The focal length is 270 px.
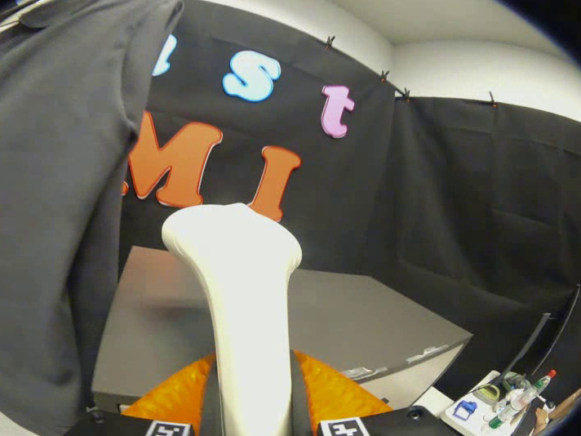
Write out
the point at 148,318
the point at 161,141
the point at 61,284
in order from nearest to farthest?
the point at 61,284, the point at 148,318, the point at 161,141

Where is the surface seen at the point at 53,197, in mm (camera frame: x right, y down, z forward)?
(-151, -21, 123)

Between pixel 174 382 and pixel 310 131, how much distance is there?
39.70 inches

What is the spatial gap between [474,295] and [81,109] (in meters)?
1.23

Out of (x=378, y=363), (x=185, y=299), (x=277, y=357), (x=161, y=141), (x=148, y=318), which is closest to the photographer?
(x=277, y=357)

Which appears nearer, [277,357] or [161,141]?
[277,357]

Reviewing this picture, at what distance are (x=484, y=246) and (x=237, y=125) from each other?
1055mm

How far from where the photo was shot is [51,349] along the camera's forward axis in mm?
118

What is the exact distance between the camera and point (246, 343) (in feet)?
0.34

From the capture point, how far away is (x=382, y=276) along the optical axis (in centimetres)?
117.7

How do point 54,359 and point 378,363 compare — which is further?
point 378,363

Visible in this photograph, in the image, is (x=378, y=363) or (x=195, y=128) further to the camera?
(x=195, y=128)

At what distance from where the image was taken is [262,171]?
35.80 inches

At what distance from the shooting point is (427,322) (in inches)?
15.54

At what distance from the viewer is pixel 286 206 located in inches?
38.70

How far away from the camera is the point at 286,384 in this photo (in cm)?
9.4

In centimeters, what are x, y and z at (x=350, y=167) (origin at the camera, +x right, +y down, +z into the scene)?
(25.6, -24.7, 110.2)

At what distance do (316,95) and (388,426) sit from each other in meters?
1.11

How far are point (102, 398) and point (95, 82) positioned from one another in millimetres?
249

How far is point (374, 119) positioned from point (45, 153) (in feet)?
4.12

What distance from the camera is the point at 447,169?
1009mm

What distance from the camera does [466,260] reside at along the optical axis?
0.91 m

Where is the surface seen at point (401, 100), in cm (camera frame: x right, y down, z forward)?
(59.0, -70.6, 118.0)
